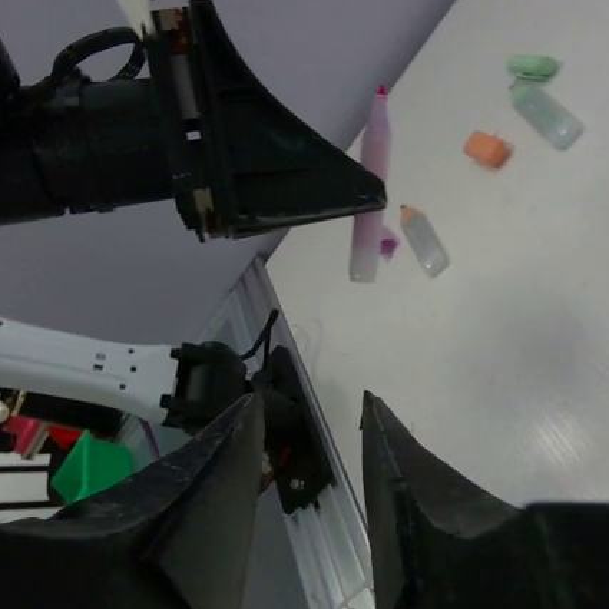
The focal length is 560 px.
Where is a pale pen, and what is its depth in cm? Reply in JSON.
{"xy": [424, 242], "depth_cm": 53.8}
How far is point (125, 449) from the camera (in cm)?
92.1
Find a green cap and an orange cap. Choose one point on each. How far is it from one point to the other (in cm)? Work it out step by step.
Green cap: at (530, 65), depth ≈ 48.9 cm
Orange cap: at (486, 149), depth ≈ 50.1 cm
Offset in the image plane ≈ 8.0 cm
Depth offset = 50.1 - 48.9 = 1.2 cm
Distance = √(offset in the image plane² + depth offset²) = √(8.0² + 1.2²) = 8.1 cm
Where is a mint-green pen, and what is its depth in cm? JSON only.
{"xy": [549, 118], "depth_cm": 47.0}
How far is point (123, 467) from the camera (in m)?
0.889
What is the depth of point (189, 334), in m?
0.872
